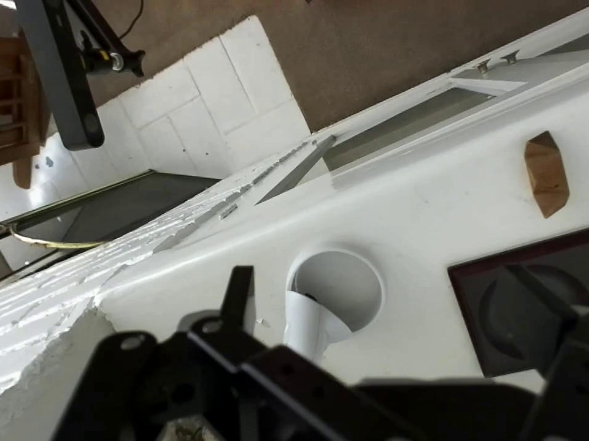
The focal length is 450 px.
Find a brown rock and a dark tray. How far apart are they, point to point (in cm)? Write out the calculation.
Brown rock: at (542, 152), depth ≈ 34.3 cm
Dark tray: at (572, 259), depth ≈ 36.6 cm
Gap in the image plane ≈ 9.1 cm
Depth gap = 36.6 − 34.3 = 2.3 cm
Distance = √(gap in the image plane² + depth gap²) = √(9.1² + 2.3²) = 9.4 cm
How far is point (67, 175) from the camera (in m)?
1.95
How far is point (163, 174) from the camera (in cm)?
178.6
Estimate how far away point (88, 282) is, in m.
0.59
